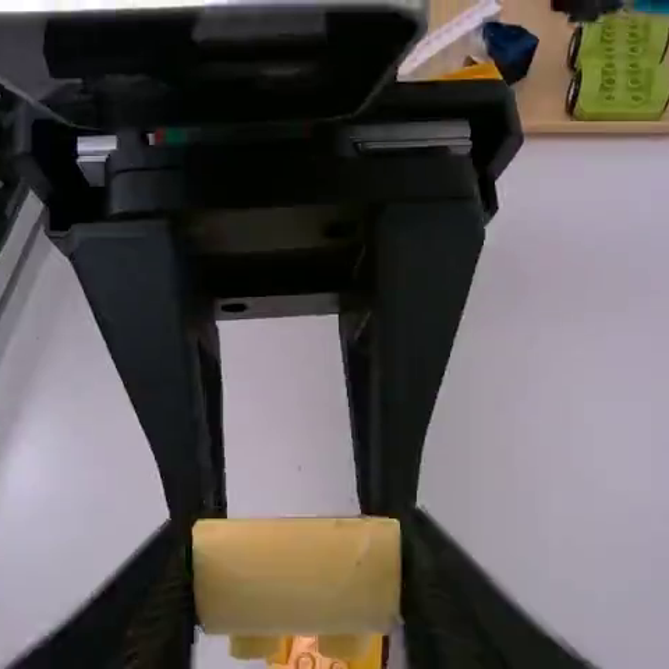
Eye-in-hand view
The gap between the jaw tips and the block at x=297, y=576 is about 1.3 centimetres.
